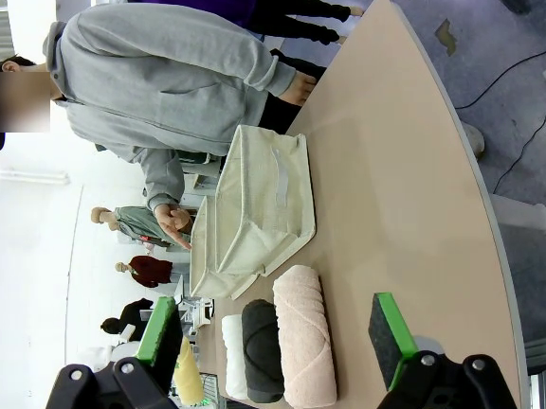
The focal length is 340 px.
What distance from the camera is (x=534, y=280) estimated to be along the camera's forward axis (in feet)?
2.868

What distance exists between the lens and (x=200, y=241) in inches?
41.85

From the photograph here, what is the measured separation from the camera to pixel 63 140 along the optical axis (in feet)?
13.505

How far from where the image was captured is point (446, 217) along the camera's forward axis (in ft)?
1.030

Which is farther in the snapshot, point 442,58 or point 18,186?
point 18,186

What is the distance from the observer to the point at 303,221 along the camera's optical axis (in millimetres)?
585

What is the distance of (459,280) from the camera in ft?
0.943

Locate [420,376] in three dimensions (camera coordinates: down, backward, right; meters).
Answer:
(0.048, -0.081, 0.041)

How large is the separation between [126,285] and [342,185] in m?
4.392

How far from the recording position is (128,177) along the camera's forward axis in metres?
5.009

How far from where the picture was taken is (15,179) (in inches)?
170.48

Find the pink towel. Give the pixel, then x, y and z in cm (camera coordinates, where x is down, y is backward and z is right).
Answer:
[304, 337], at (19.1, -46.8, 4.5)

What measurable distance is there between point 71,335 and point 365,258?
172.96 inches

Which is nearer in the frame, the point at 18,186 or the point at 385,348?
the point at 385,348

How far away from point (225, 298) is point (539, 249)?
1.092 meters

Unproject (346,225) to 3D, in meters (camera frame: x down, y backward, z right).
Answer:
(0.031, -0.494, 0.107)

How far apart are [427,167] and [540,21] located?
1.149 meters
